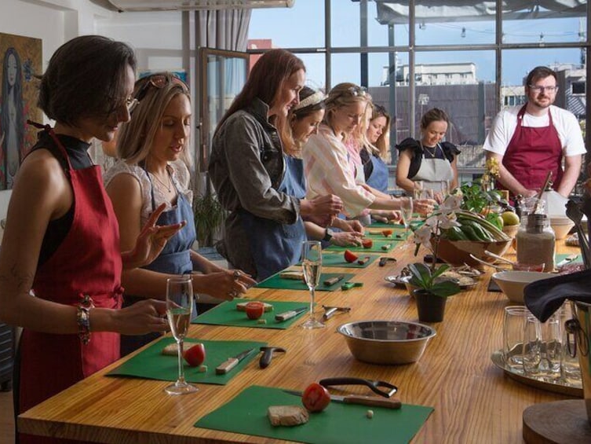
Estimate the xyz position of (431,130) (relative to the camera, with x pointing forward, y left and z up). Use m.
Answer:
(7.14, -1.19, 0.80)

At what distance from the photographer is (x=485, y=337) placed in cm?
202

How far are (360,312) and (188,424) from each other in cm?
99

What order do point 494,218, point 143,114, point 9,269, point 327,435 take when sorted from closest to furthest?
point 327,435
point 9,269
point 143,114
point 494,218

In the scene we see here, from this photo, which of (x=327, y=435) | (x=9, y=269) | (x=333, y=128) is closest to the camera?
(x=327, y=435)

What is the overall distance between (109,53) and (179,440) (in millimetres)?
975

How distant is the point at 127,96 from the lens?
6.41 feet

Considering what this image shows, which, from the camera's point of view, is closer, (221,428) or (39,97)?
(221,428)

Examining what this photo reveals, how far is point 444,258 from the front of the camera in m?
3.18

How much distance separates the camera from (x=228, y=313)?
230 centimetres

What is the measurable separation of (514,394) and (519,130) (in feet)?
17.1

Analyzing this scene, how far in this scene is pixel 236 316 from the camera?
2.27 m

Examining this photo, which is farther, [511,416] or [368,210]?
[368,210]

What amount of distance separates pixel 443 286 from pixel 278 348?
50 centimetres

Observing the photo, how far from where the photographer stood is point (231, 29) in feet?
31.4

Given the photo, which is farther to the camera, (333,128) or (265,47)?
(265,47)

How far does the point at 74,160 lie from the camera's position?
1.97 metres

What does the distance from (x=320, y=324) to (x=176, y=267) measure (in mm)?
708

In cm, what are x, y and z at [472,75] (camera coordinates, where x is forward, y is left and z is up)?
(925, -200, 166)

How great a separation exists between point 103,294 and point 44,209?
335mm

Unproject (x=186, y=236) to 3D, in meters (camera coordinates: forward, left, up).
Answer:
(2.70, 0.36, -0.05)

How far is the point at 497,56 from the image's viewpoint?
29.9 feet

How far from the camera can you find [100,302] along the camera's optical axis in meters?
2.03
